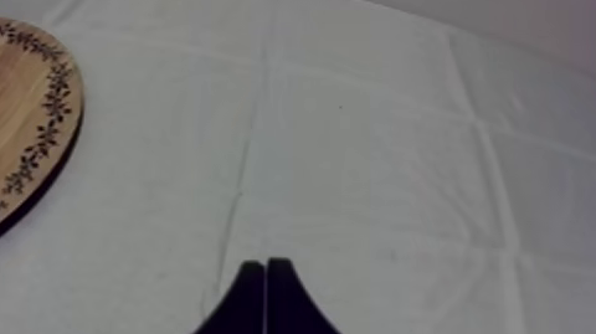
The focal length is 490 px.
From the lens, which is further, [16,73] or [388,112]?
[388,112]

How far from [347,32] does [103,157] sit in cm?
31.9

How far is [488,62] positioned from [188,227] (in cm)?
45.2

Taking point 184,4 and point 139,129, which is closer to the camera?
point 139,129

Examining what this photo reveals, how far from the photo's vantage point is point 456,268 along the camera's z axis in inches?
13.44

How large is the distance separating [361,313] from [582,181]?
322mm

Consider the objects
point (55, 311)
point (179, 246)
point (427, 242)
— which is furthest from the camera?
point (427, 242)

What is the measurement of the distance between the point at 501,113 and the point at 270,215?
31.6cm

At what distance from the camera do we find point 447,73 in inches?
21.05

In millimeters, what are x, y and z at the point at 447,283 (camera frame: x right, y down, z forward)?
(108, 84, 330)

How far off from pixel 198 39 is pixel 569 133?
442mm

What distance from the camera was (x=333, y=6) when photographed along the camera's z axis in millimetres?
574

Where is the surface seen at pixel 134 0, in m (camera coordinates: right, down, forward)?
(-0.180, -0.184, 0.490)

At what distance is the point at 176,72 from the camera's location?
42.0 centimetres

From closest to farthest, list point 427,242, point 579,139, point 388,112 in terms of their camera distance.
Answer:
point 427,242 < point 388,112 < point 579,139

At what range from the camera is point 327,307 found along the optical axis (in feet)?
0.973

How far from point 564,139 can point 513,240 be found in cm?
20.6

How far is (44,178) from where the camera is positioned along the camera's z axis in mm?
295

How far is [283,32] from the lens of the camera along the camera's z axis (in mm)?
506

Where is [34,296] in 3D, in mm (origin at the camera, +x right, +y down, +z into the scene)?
(-155, 77, 247)

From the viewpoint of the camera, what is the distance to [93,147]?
339mm

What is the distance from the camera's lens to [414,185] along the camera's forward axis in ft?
1.290
